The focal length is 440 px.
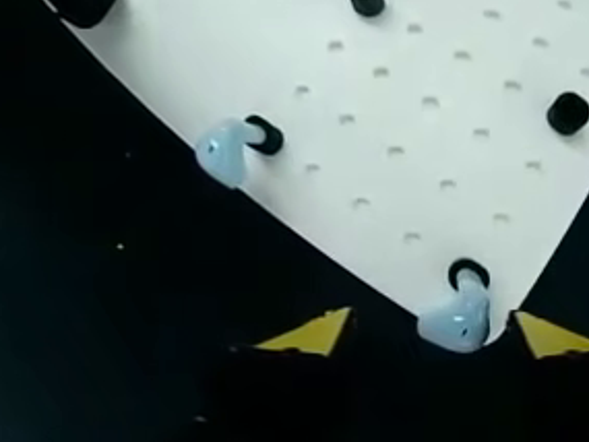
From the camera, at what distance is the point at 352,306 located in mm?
147

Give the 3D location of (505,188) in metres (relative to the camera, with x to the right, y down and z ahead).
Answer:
(0.065, -0.009, 0.124)

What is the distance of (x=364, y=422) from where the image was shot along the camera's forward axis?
145 millimetres

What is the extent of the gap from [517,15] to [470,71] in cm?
2.9

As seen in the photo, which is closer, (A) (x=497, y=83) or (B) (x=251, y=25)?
(A) (x=497, y=83)

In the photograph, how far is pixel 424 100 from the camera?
0.134 metres

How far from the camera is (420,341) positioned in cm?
13.9

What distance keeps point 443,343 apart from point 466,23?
106mm

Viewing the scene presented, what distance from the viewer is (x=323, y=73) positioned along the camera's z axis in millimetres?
146

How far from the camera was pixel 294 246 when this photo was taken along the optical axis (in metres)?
0.154

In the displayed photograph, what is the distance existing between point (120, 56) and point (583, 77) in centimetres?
19.1

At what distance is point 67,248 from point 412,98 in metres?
0.172

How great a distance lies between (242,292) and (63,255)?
0.103 metres

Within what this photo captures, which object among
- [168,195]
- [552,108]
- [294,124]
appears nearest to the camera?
[552,108]

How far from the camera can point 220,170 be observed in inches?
4.73

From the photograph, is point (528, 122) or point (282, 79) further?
point (282, 79)

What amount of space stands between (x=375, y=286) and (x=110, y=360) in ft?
0.427

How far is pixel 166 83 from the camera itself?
0.554 feet

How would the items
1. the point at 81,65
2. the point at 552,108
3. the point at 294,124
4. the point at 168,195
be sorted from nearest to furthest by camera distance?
the point at 552,108
the point at 294,124
the point at 168,195
the point at 81,65

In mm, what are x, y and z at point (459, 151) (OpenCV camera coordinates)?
(52, -22, 129)

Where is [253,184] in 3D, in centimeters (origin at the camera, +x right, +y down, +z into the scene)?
(-1.5, -1.2, 15.3)

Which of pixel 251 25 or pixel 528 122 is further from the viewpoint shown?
pixel 251 25

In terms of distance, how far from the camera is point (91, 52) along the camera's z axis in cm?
18.8
